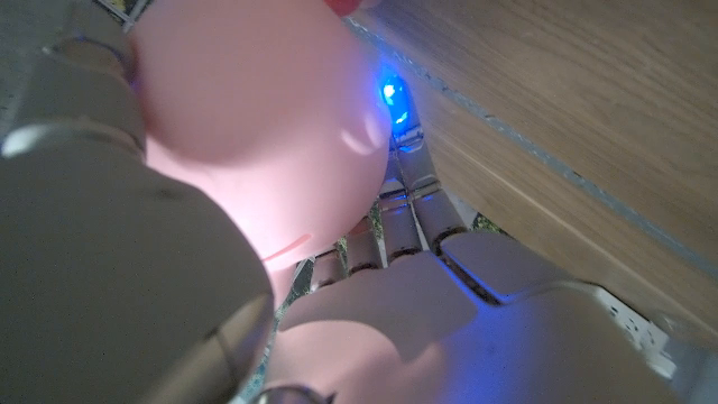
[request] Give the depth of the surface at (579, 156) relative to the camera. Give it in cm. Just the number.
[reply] 25.4
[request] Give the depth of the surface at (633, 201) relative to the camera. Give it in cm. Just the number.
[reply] 25.7
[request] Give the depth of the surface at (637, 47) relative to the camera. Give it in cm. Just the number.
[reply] 15.9
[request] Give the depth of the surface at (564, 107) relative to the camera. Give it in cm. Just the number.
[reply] 22.2
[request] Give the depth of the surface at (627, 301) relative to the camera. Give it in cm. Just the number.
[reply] 43.5
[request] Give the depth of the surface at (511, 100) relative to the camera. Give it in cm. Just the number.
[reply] 25.2
